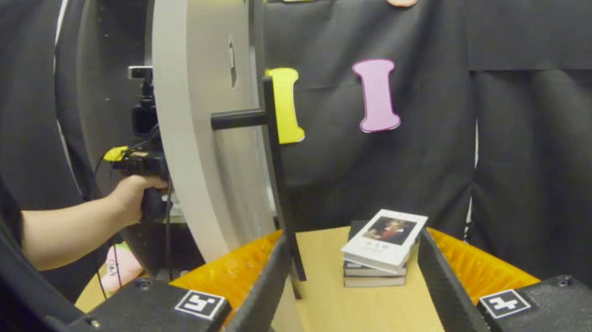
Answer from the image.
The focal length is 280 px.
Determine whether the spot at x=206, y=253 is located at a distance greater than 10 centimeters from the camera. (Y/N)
Y

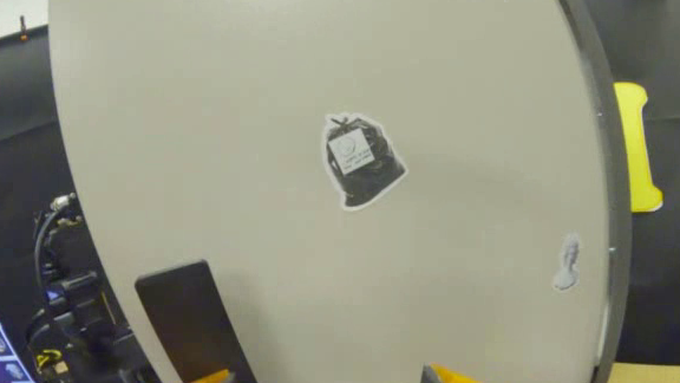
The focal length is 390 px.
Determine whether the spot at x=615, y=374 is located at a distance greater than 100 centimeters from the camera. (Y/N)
N

